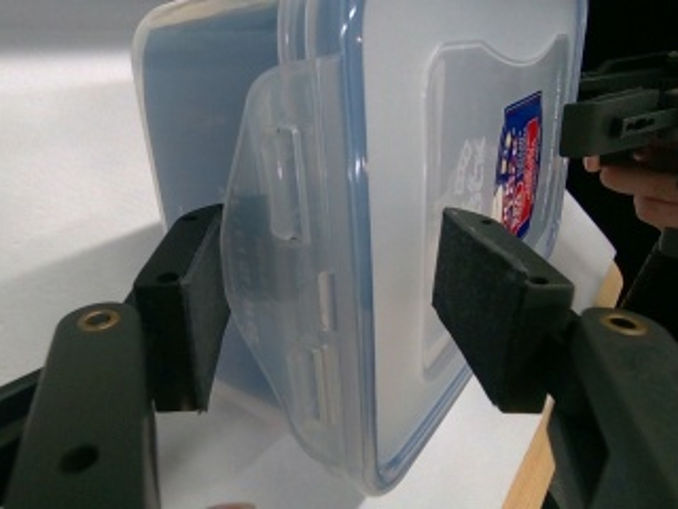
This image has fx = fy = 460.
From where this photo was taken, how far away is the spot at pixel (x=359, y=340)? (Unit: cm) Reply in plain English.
It's 10.1 centimetres away.

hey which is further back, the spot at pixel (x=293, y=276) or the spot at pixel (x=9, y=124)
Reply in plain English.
Probably the spot at pixel (x=9, y=124).

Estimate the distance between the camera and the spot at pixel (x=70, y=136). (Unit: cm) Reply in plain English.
Roughly 16.2 centimetres from the viewpoint.

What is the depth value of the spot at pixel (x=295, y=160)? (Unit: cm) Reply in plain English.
Around 9.2 centimetres.

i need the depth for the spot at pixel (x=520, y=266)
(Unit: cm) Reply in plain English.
About 8.2 centimetres from the camera.

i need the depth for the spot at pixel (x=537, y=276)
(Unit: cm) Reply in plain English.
Looks like 7.9 centimetres.

